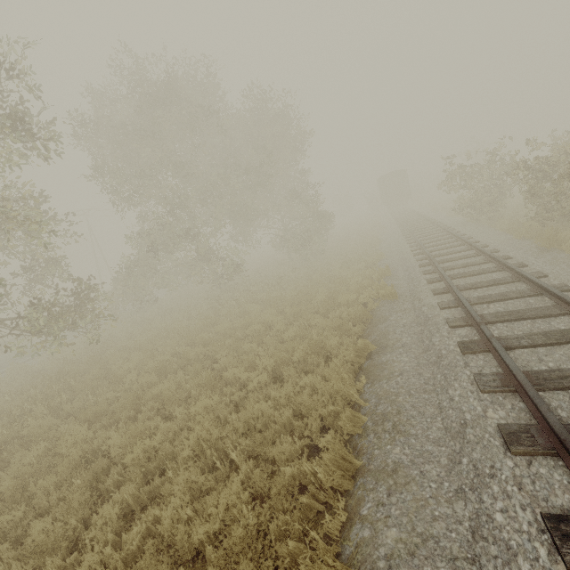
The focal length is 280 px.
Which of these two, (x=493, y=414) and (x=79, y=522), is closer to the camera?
(x=493, y=414)

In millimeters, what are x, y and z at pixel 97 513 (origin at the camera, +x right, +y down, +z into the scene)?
(-3191, 3889, 4852)

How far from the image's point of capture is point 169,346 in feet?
36.3

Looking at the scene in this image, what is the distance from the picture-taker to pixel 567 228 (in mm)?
10992

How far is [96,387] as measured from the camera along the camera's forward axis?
9.39 m

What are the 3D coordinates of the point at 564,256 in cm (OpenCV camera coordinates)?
(793, -80, 809)

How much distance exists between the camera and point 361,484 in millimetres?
3568

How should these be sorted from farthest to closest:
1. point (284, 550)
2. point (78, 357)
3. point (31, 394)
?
1. point (78, 357)
2. point (31, 394)
3. point (284, 550)

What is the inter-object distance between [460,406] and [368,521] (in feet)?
6.42

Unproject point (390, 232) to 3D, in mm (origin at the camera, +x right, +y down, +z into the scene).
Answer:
(8361, -4198, 22578)

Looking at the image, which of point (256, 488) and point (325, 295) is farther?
point (325, 295)

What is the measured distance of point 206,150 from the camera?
20219mm

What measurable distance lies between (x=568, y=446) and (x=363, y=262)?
12218 millimetres

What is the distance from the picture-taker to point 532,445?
3.04 metres

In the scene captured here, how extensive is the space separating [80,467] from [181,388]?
251cm

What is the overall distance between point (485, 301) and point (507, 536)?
201 inches

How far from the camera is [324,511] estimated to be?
3711 mm

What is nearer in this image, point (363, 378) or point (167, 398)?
point (363, 378)

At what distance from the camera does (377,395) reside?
194 inches

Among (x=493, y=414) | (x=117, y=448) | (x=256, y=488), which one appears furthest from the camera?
(x=117, y=448)

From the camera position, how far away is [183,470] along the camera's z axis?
15.2 ft

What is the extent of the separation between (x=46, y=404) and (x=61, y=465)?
4837 mm

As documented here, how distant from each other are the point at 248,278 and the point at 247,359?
46.0 feet
